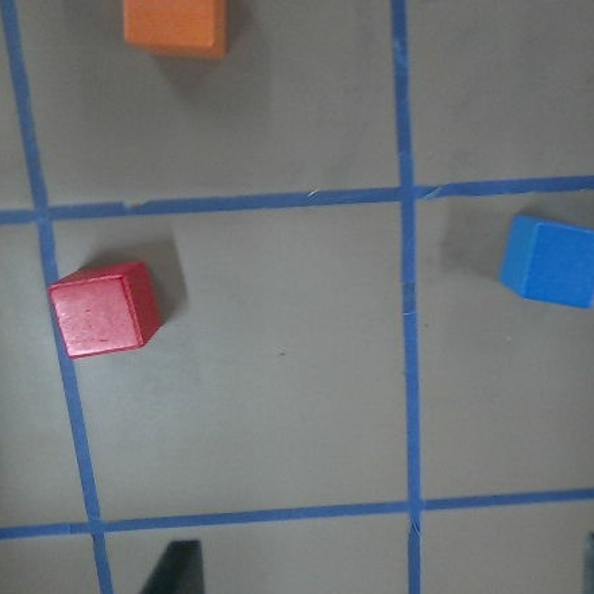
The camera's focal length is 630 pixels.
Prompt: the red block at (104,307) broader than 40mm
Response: Yes.

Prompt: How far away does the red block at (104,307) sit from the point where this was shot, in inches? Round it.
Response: Roughly 15in.

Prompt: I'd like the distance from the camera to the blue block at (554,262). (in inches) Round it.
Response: Roughly 16in.

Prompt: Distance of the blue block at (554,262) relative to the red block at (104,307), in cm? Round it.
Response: Roughly 28cm.

